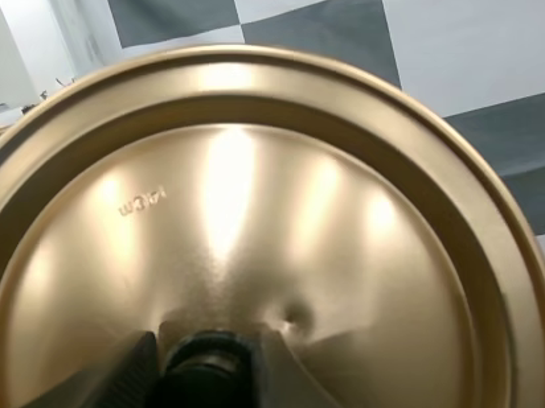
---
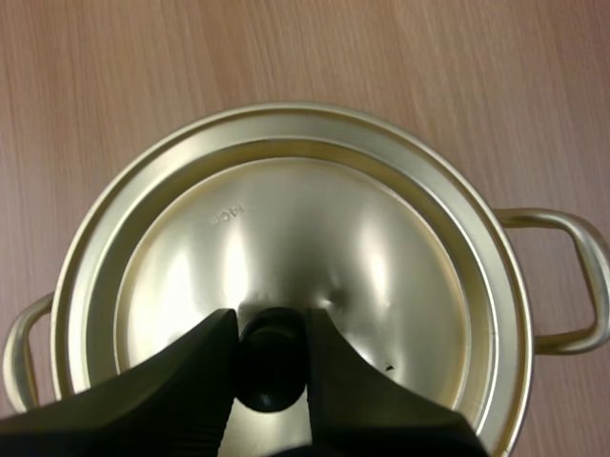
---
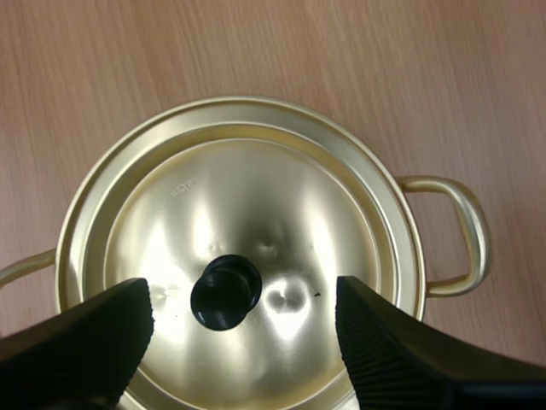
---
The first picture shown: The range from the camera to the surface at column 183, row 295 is 14 cm.
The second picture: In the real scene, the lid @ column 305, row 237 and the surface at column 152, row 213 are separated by 6 cm, point to point.
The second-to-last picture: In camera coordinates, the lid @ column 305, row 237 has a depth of 14 cm.
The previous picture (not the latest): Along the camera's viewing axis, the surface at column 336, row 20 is 23 cm out.
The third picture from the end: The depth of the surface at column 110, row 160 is 15 cm.
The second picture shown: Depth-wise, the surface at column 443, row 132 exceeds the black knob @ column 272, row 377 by 11 cm.
